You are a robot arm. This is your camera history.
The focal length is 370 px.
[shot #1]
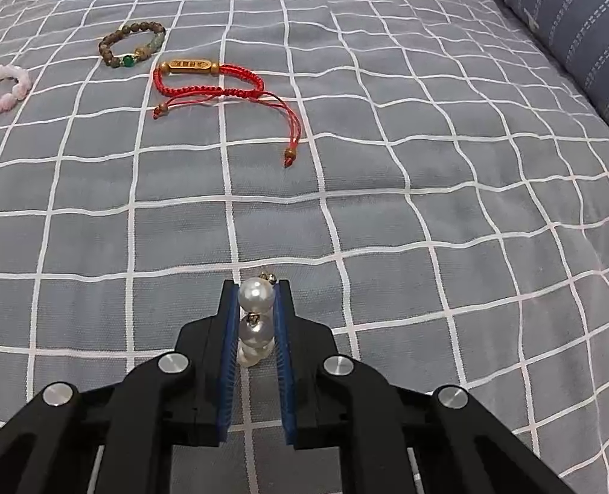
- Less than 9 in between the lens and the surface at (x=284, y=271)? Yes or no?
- yes
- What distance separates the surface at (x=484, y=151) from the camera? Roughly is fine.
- about 9 in
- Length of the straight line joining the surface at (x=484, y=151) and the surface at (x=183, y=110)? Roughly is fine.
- about 8 in
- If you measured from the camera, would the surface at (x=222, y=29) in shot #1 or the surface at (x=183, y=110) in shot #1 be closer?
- the surface at (x=183, y=110) in shot #1
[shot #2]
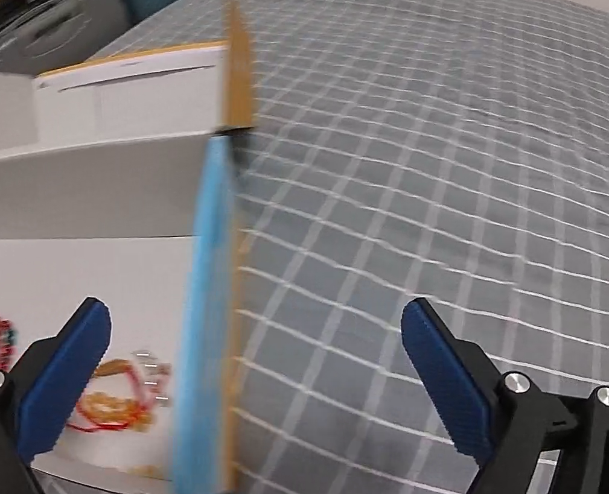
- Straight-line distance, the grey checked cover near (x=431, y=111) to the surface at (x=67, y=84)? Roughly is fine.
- about 21 in
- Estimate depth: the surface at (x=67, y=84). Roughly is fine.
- about 17 in
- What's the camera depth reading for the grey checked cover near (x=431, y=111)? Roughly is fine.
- about 19 in
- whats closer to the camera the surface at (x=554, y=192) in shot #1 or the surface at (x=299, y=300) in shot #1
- the surface at (x=299, y=300) in shot #1
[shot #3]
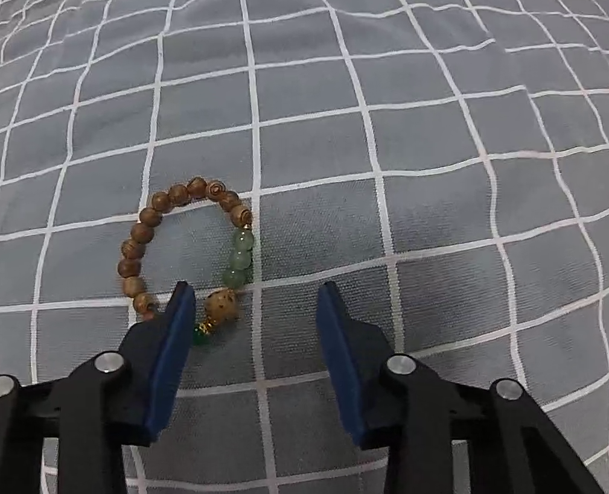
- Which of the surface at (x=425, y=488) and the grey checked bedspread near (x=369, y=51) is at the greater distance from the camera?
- the grey checked bedspread near (x=369, y=51)
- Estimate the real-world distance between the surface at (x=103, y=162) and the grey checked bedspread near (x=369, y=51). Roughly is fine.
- about 6 in
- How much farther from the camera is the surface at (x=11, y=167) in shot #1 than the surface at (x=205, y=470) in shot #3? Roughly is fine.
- 2 in
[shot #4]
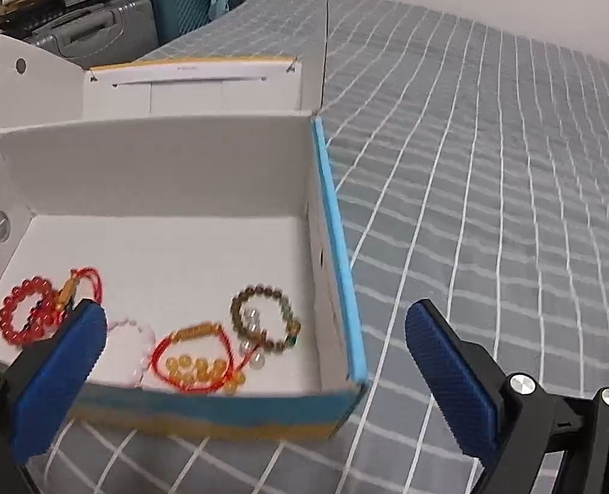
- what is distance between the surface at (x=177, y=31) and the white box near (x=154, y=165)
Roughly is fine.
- about 31 in
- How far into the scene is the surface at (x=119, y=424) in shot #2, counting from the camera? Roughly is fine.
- about 9 in
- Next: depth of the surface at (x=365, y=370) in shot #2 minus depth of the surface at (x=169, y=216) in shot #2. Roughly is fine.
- about -2 in
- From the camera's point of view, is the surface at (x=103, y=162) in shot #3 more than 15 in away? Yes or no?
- no
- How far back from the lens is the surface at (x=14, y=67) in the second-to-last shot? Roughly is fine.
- about 7 in
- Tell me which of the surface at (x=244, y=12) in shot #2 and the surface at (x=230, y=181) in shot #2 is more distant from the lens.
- the surface at (x=244, y=12) in shot #2
